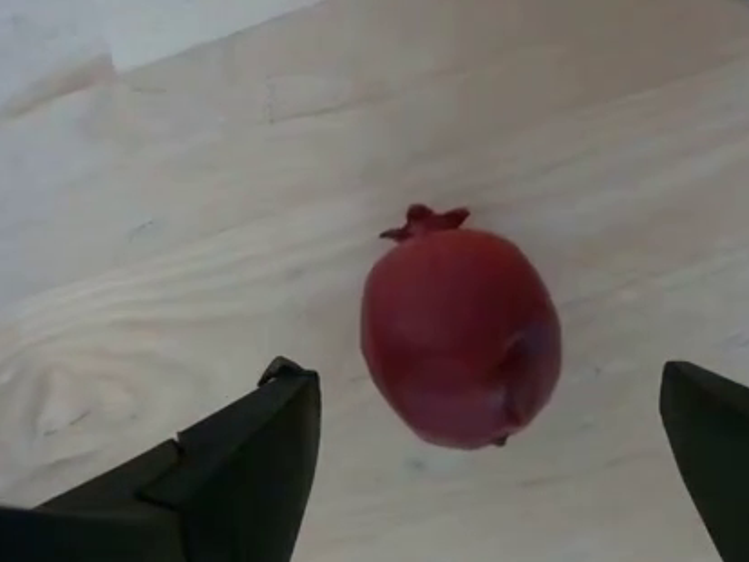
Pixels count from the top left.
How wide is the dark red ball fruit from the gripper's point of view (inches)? around 1.9 inches
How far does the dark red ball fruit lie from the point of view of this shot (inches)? around 4.7 inches
